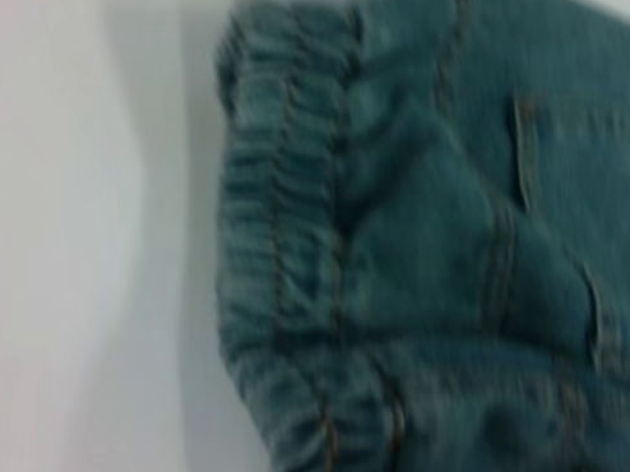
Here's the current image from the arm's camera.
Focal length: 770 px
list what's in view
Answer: A blue denim garment and a pale surface under it.
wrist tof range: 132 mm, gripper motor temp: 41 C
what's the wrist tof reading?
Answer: 132 mm
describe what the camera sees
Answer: A blurry close-up of a blue denim garment with a gathered elastic edge and visible stitching, lying on a plain whitish surface.
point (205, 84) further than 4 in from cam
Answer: yes
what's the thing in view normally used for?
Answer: It's a garment, so it's normally worn as clothing.
